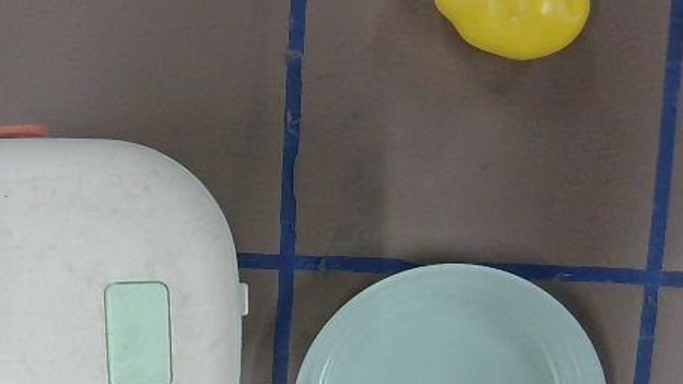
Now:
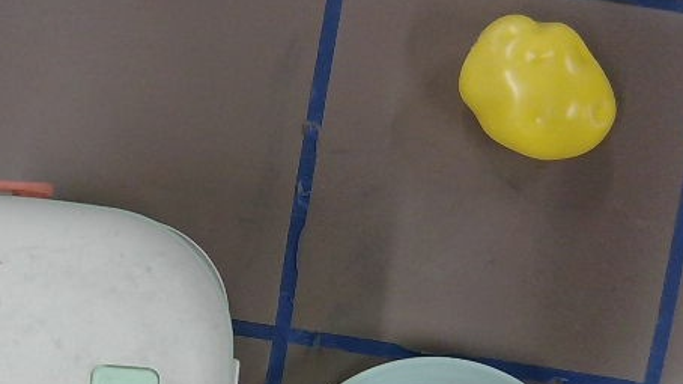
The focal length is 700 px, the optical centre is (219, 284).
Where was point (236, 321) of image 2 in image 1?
[241, 253]
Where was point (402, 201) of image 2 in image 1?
[390, 118]
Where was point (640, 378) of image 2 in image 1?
[642, 266]
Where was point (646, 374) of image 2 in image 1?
[647, 261]
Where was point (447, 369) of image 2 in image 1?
[451, 276]
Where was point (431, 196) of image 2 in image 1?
[418, 110]
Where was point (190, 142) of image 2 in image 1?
[177, 85]
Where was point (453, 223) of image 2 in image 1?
[443, 134]
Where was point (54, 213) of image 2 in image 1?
[52, 146]
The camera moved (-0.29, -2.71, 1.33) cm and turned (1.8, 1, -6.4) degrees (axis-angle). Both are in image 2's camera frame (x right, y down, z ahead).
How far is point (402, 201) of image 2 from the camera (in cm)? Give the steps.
In image 1: (390, 118)
Lens distortion: small
Corrected for the turn = (390, 118) rotated by (-1.8, -1, 6.4) degrees = (392, 161)
Parallax in y = 161 − 201 = -40 px
Pixels from centre = 161 − 284 = -123 px
Depth = (focal length × move down − pixels from centre × move ahead) ÷ parallax = (700 × (-2.71) − (-123) × 1.33) ÷ (-40) = (-1897 − (-163.59)) ÷ (-40) = -1733.41 ÷ (-40) = 43.3 cm
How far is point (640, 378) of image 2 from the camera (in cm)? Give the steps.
In image 1: (642, 266)
Lens distortion: small
Corrected for the turn = (642, 266) rotated by (-1.8, -1, 6.4) degrees = (624, 334)
Parallax in y = 334 − 378 = -44 px
Pixels from centre = 334 − 284 = 50 px
Depth = (focal length × move down − pixels from centre × move ahead) ÷ parallax = (700 × (-2.71) − 50 × 1.33) ÷ (-44) = (-1897 − 66.5) ÷ (-44) = -1963.5 ÷ (-44) = 44.6 cm
